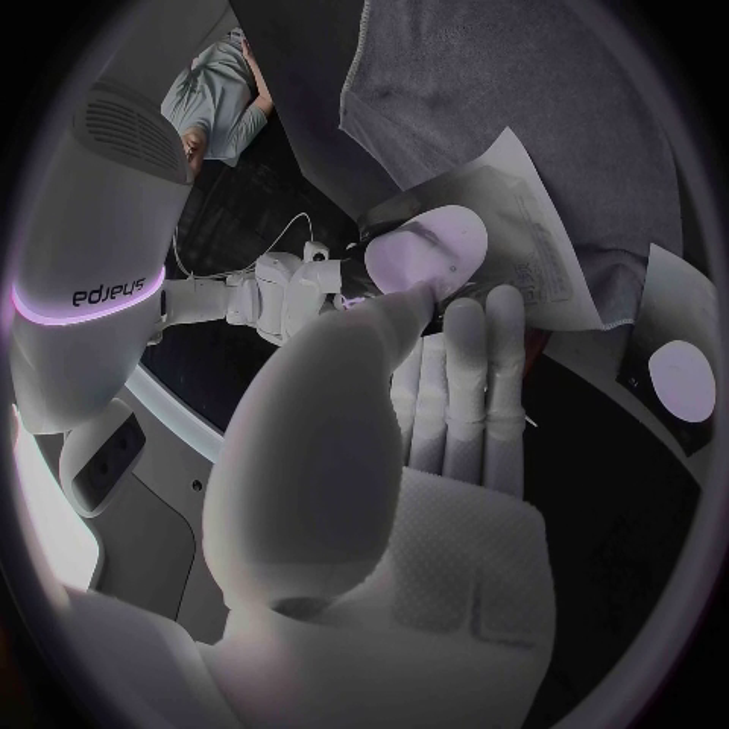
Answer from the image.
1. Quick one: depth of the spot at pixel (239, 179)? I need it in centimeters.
I'd say 88.7 centimeters.
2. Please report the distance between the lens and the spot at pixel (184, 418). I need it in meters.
I'd estimate 1.114 meters.
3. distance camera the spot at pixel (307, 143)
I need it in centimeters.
Depth: 31.0 centimeters.
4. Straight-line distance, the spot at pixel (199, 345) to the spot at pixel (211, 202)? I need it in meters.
That's roughly 0.741 meters.
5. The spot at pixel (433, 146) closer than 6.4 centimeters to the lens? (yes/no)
no
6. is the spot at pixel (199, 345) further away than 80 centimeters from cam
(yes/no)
yes
